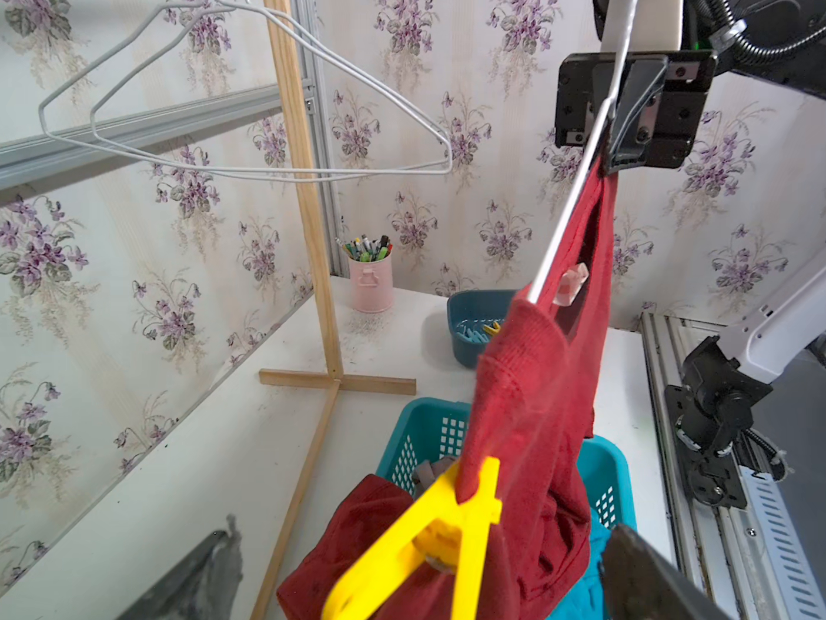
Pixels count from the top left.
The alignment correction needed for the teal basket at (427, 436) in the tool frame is 0.6 cm to the right and 26.6 cm down.
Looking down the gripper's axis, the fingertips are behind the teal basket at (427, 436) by 33.3 cm.
